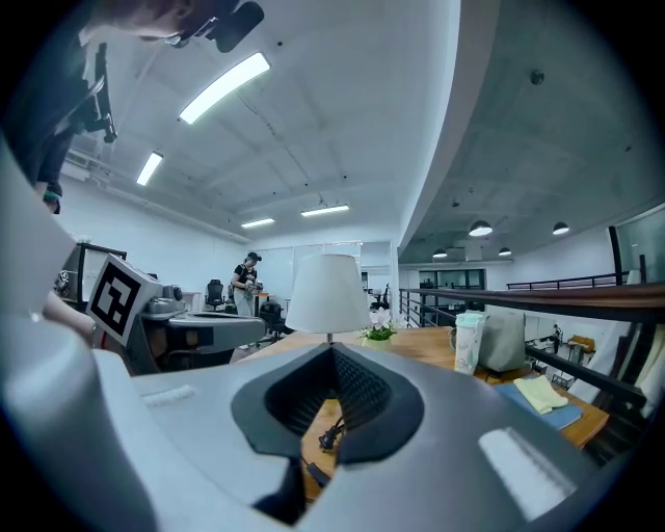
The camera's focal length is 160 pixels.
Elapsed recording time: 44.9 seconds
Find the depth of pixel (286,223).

5.2 metres

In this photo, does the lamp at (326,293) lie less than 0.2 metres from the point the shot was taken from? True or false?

false

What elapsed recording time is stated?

44.9 seconds

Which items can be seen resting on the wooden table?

A lamp, a potted plant, a patterned cup, a grey bag-like object and folded cloths

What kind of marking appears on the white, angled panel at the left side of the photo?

A black-and-white square marker pattern

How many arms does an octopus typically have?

Eight

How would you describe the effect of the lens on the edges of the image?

The wide-angle lens distorts the scene and leaves the corners dark.

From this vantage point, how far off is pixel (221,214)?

4.2 metres

